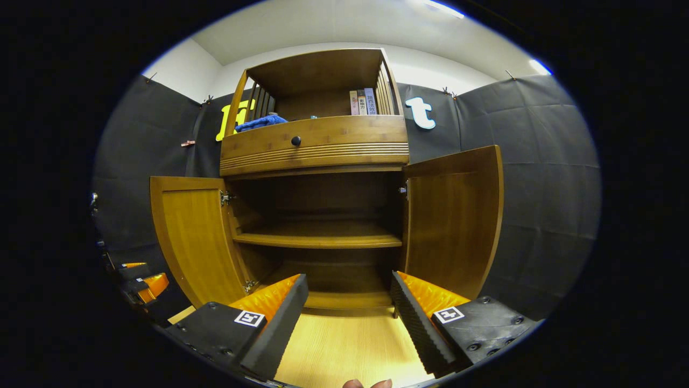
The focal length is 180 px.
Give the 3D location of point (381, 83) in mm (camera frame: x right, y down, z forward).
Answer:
(154, -564, 580)

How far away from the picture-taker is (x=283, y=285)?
0.120 m

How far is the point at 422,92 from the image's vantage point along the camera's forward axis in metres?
1.020

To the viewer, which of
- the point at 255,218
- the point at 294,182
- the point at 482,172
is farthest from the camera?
the point at 294,182

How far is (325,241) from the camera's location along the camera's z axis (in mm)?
482

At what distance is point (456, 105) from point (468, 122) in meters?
0.234

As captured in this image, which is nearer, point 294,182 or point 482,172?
point 482,172

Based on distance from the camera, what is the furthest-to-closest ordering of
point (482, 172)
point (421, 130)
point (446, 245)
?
point (421, 130)
point (446, 245)
point (482, 172)

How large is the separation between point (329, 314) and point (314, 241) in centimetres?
39.7

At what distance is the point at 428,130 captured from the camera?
1.020 m

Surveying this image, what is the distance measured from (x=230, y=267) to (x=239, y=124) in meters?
0.886

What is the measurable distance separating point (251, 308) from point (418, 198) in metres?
0.371

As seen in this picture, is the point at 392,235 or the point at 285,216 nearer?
the point at 392,235

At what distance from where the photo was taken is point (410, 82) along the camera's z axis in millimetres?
1025

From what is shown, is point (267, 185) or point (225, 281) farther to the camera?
point (267, 185)

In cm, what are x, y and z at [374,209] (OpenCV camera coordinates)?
(14.3, 6.6, 85.1)

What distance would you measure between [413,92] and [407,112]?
252 millimetres

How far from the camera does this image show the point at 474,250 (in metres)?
0.172

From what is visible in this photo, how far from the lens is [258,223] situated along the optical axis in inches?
25.63

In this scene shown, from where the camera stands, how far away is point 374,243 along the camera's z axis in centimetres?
45.7

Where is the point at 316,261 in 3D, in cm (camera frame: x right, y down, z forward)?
(-15.5, 38.0, 85.6)

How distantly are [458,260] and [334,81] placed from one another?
36.78 inches

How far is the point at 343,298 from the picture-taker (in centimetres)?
54.7
